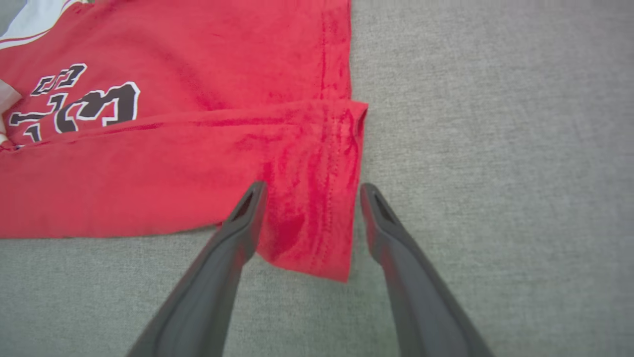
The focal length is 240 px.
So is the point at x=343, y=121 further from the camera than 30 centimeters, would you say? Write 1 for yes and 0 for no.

0

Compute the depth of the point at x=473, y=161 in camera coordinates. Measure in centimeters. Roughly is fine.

Around 12 centimeters.

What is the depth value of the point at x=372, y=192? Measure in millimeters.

Roughly 97 millimeters.

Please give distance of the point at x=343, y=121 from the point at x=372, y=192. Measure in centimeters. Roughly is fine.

Around 5 centimeters.

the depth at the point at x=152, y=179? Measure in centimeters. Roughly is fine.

The camera is 14 centimeters from the point at x=152, y=179.

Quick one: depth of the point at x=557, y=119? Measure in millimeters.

114 millimeters.

